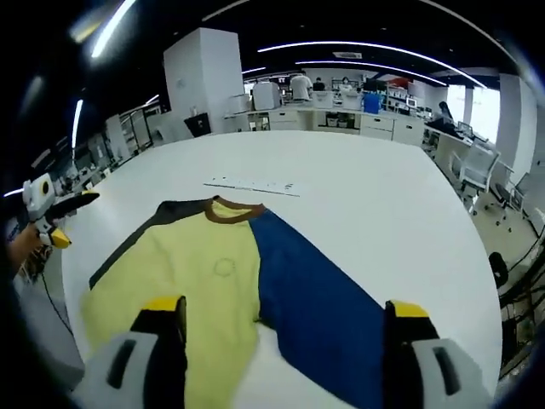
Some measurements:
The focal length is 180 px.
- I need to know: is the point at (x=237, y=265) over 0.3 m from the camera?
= No.
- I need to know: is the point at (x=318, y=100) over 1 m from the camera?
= Yes.
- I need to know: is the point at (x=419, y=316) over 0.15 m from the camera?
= No.
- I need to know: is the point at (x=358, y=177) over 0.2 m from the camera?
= Yes.
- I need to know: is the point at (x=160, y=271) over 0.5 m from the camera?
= No.
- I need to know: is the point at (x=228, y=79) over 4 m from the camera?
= No.
